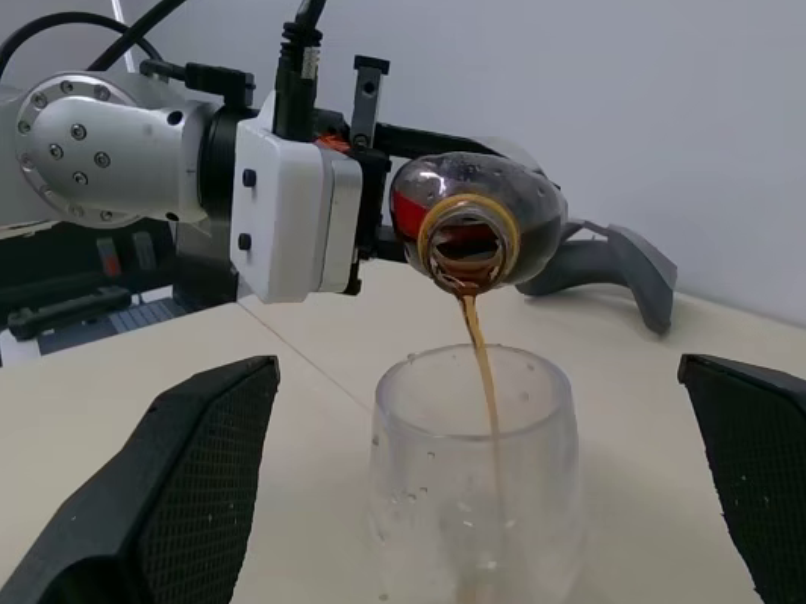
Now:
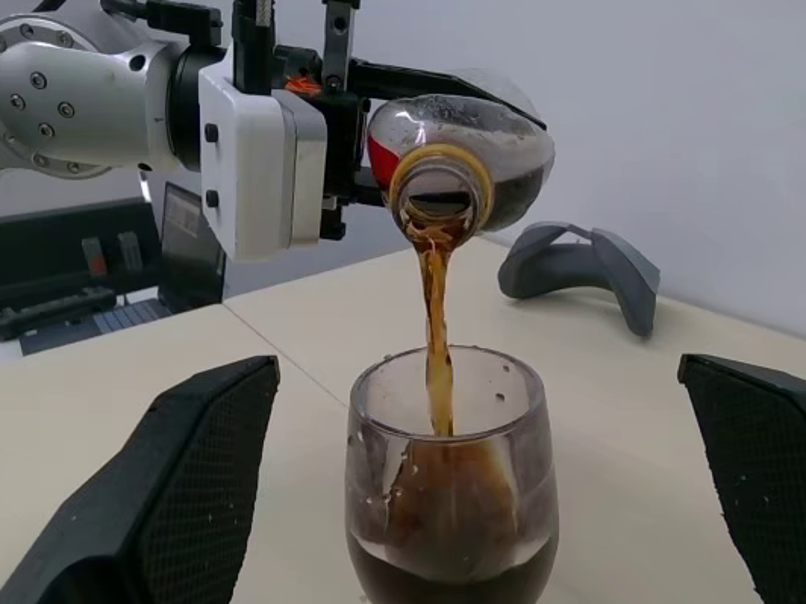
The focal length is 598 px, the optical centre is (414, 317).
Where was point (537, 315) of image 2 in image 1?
[554, 313]
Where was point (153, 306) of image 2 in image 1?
[168, 305]
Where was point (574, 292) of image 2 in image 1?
[591, 289]
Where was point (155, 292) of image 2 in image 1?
[169, 291]
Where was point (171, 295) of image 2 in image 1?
[186, 294]
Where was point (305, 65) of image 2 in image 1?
moved
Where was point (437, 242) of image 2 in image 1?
moved
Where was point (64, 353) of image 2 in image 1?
[82, 353]
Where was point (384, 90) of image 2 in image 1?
moved
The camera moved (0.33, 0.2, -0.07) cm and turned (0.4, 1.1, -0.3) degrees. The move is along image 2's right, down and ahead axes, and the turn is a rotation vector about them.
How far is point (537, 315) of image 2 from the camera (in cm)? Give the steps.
Match in image 1: (554, 313)
Lens distortion: small
Without the rotation = (554, 313) rotated by (-0.4, -1.1, 0.3) degrees = (542, 318)
Shift in x = 542 - 537 = 5 px, too small to triangulate
Depth ≈ 62.1 cm
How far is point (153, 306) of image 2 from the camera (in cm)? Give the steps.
Match in image 1: (168, 305)
Lens distortion: small
Without the rotation = (168, 305) rotated by (-0.4, -1.1, 0.3) degrees = (155, 308)
Shift in x = 155 - 153 = 2 px, too small to triangulate
Depth ≈ 91.6 cm
